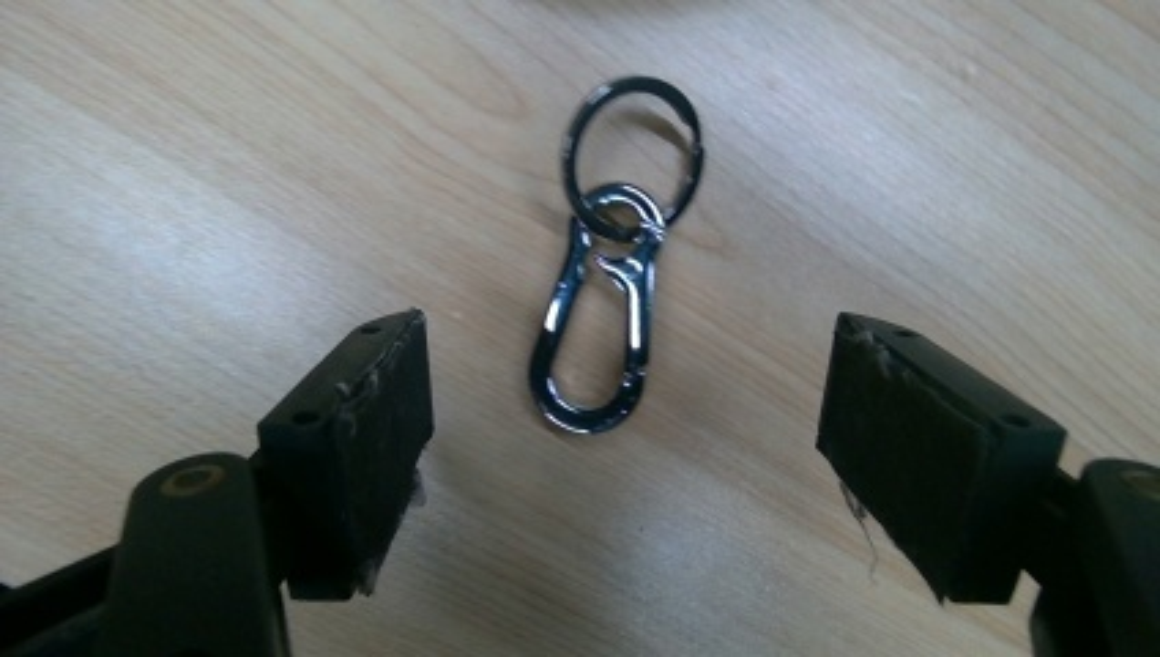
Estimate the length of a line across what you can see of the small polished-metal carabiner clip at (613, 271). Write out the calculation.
Real span ≈ 7.1 cm
Endpoints: (589, 431), (644, 77)
Span in the image = √((644 − 589)² + (431 − 77)²) = 358 px
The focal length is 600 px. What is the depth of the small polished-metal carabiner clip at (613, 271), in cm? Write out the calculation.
Depth = focal length × real span ÷ span in the image = 600 × 7.1 ÷ 358 = 11.9 cm
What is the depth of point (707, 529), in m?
0.130
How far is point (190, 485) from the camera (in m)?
0.063
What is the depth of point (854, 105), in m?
0.119
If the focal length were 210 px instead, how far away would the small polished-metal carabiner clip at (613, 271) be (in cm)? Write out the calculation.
Depth = focal length × real span ÷ span in the image = 210 × 7.1 ÷ 358 = 4.2 cm
